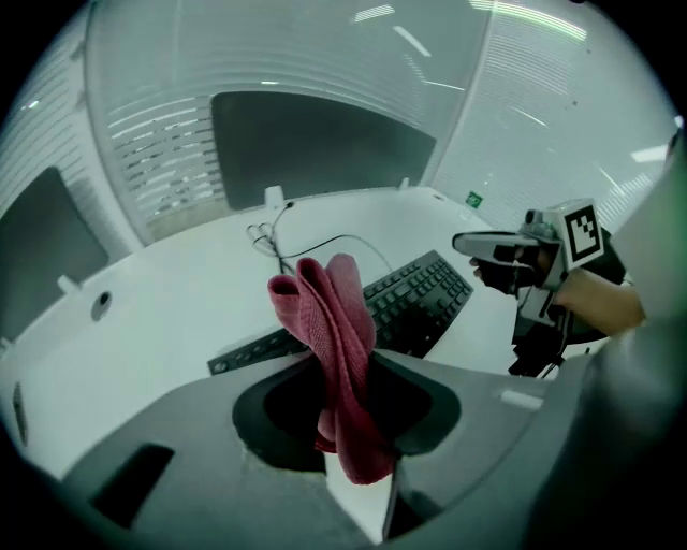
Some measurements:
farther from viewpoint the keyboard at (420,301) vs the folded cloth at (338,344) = The keyboard
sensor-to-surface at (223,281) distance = 219 mm
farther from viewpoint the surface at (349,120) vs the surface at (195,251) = The surface at (349,120)
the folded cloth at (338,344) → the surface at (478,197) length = 797 mm
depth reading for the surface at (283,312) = 104 mm
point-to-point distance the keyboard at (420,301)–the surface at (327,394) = 206 mm
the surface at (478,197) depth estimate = 527 mm
